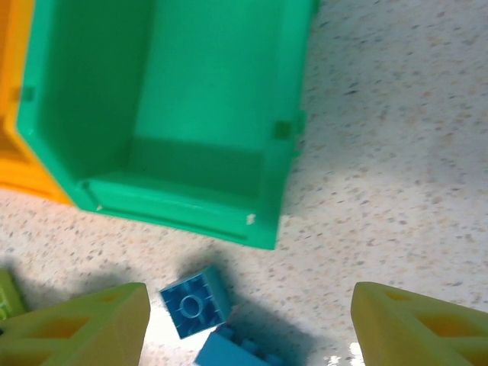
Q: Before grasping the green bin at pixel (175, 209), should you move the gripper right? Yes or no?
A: no
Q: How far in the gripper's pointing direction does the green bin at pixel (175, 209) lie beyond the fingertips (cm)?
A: 7 cm
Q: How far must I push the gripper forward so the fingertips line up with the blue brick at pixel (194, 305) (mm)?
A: 62 mm
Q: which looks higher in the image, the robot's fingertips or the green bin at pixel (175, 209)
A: the green bin at pixel (175, 209)
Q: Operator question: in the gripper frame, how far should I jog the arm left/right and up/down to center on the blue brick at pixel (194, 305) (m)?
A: 0.03 m left and 0.07 m down
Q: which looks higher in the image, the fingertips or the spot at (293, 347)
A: the fingertips
